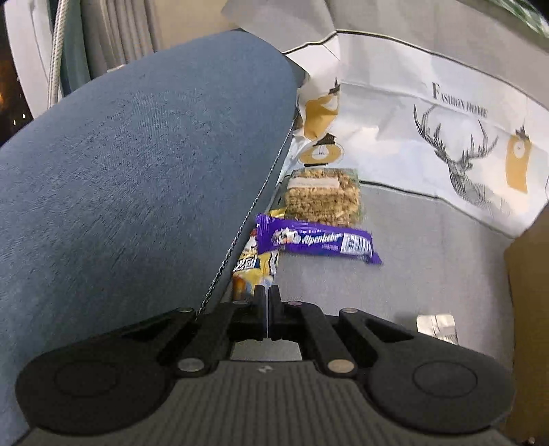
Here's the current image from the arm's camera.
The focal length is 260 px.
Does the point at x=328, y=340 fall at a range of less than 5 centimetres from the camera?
No

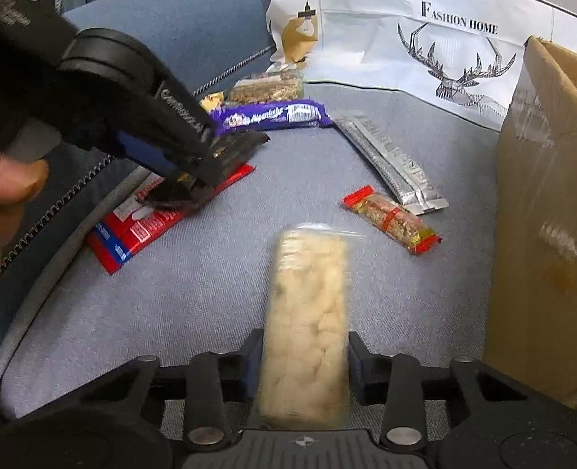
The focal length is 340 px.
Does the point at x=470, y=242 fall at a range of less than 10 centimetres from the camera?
No

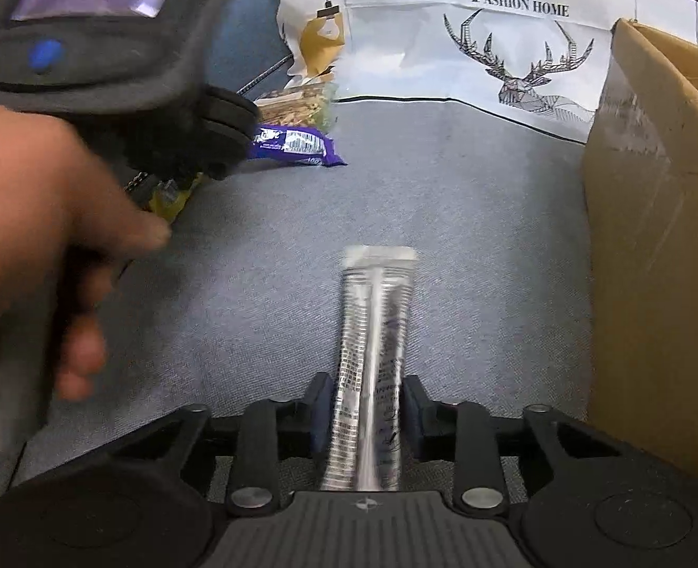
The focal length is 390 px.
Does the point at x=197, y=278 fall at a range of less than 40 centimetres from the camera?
Yes

